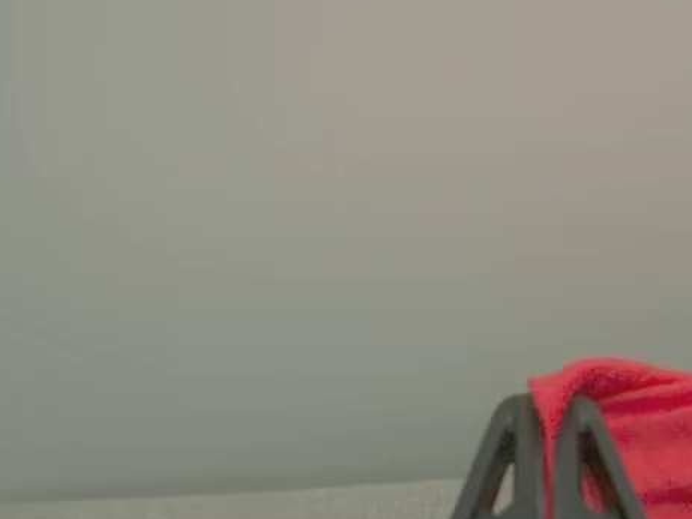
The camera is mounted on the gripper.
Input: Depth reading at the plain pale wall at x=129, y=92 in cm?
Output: 40.4 cm
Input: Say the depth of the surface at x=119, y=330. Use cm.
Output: 46.9 cm
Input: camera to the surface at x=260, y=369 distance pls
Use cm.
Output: 47.5 cm
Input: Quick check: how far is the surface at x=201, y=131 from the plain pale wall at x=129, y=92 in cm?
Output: 3.6 cm
